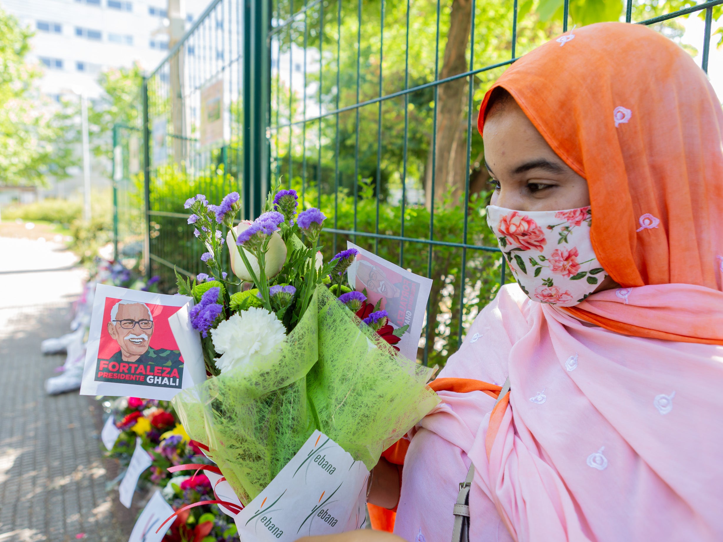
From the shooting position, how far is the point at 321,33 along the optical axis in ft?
7.02

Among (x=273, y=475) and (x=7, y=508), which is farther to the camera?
(x=7, y=508)

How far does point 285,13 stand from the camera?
13.6 ft

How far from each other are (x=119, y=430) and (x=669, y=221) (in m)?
2.86

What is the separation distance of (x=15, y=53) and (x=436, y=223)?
80.8 feet

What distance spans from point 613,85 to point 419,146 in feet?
28.7

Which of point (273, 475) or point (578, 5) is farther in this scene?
point (578, 5)

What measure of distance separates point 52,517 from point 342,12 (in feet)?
20.4

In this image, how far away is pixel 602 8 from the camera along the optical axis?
198cm

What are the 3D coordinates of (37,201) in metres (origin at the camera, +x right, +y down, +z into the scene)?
(-18.34, -3.91, 26.92)

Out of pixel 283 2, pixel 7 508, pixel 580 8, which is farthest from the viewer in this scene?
pixel 283 2

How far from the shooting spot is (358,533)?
0.86 m

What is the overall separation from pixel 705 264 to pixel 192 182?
3.77 metres

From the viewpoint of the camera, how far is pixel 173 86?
4.40 metres

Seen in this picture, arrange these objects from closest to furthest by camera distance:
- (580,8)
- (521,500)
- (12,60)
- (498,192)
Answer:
(521,500)
(498,192)
(580,8)
(12,60)

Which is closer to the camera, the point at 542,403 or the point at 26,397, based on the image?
the point at 542,403

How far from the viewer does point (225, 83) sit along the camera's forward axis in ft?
11.0

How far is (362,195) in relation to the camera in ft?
11.3

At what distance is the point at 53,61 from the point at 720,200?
1903 inches

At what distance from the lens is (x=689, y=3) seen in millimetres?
2195

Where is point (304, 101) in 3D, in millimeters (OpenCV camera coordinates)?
(-309, -921, 2601)

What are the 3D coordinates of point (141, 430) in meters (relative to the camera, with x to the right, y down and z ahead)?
(-1.17, 0.85, 2.54)

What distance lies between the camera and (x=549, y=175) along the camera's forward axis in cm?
86
